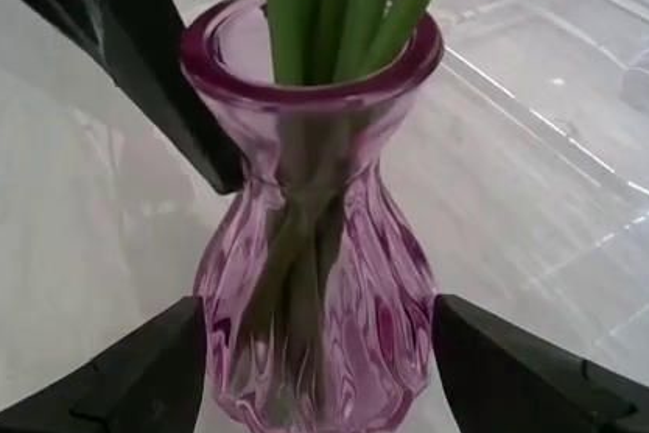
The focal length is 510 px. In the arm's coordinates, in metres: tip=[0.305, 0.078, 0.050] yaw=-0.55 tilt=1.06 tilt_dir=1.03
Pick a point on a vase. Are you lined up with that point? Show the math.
Vase: pixel (318, 287)
Spot straight below the gripper: (323, 319)
Error right in the picture ~ -0.002 m
Error up in the picture ~ 0.001 m
Picture right, in the arm's axes = (cos(yaw), sin(yaw)) = (cos(-0.55), sin(-0.55)) = (0.853, -0.523)
Picture up, in the arm's axes = (-sin(yaw), cos(yaw)) = (0.523, 0.853)
Move = error right * picture right + error up * picture up = -0.002 * (0.853, -0.523) + 0.001 * (0.523, 0.853) = (-0.001, 0.002) m
Target = tip + move = (0.305, 0.078) + (-0.001, 0.002) = (0.304, 0.080) m
Length of the move = sqrt((-0.001)**2 + 0.002**2) = 0.002 m
Lined up (within 0.02 m)? 0.002 < 0.02, so yes
